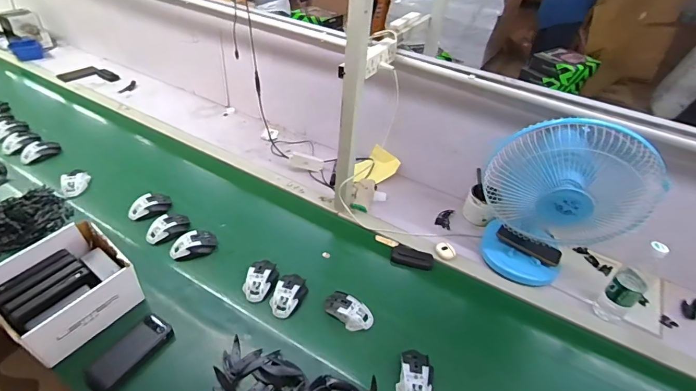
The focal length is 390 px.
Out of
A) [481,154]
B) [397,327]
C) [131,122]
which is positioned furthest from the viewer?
[131,122]

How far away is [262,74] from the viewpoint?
4.669 feet

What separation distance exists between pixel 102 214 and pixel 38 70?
1.12m

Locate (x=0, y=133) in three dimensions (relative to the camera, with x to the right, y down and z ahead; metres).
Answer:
(-1.183, -0.210, 1.308)

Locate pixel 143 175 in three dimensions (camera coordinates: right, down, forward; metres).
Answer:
(-0.661, -0.065, 1.251)

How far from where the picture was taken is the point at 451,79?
1048 millimetres

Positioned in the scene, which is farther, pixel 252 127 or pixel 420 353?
pixel 252 127

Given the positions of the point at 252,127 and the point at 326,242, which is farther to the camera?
the point at 252,127

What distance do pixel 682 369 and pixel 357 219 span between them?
0.84 m

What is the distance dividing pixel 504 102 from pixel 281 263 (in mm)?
728

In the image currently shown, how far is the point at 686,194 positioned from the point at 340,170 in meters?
0.91

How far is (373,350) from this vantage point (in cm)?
87.2

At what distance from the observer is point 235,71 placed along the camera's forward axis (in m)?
1.50

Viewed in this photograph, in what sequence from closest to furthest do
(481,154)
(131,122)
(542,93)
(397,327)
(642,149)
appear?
1. (642,149)
2. (397,327)
3. (542,93)
4. (481,154)
5. (131,122)

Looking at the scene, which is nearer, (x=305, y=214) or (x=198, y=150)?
(x=305, y=214)

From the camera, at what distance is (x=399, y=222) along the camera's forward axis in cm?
117.5

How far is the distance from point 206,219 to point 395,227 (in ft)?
1.79

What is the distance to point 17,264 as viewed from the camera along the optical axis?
838 millimetres

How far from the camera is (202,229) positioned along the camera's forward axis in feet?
3.55

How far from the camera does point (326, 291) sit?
968mm

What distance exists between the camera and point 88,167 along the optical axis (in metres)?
1.25

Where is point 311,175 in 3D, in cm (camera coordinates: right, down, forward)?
(-12.4, -6.7, 130.4)

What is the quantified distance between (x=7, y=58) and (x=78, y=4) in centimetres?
42.6
